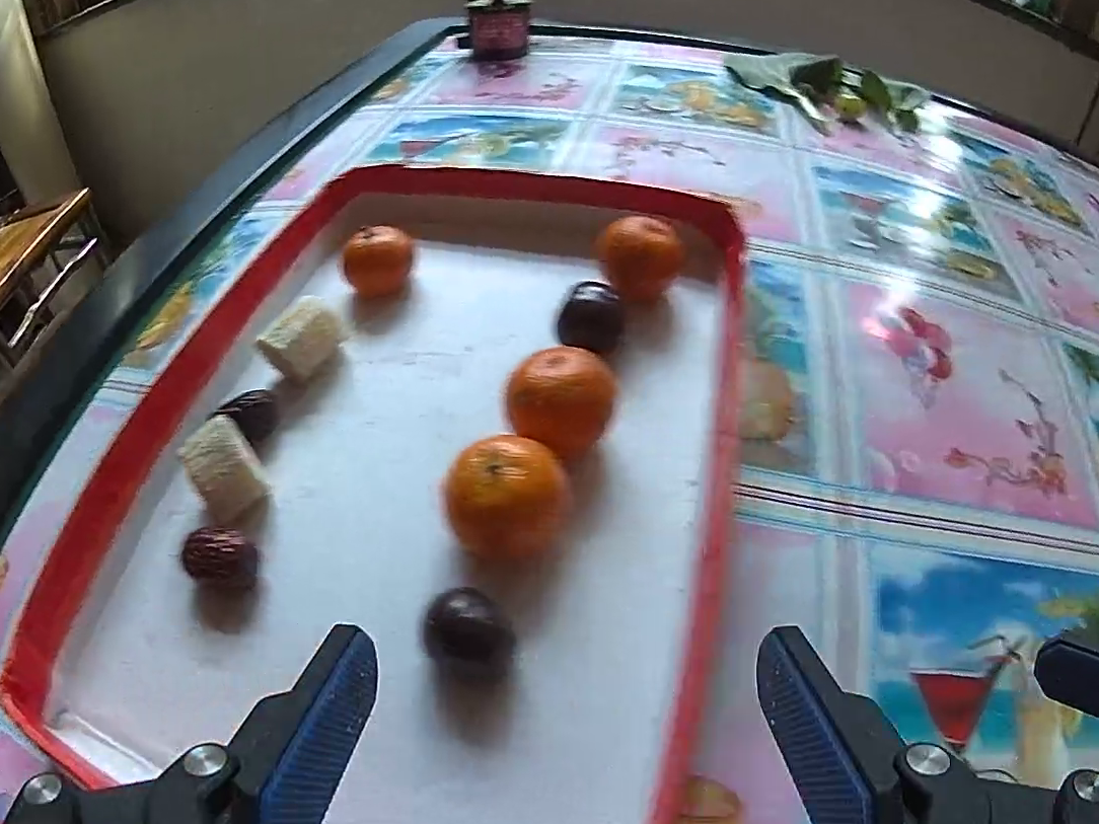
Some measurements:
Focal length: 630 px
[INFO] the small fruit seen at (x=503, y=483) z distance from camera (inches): 6.8
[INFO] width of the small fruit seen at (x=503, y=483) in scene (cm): 3.6
